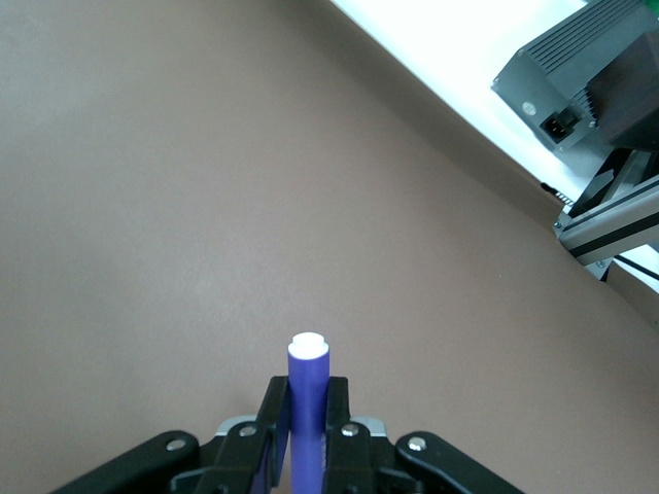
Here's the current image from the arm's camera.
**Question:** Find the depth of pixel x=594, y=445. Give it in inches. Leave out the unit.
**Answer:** 13.3

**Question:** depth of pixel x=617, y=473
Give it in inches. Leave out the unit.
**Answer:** 13.1

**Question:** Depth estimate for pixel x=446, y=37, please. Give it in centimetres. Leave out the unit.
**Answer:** 48.1

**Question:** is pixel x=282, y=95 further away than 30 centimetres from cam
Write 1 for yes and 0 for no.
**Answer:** 1

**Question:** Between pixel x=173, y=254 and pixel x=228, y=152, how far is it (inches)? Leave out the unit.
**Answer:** 4.2

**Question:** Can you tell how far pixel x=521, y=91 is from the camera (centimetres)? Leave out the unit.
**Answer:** 44.3

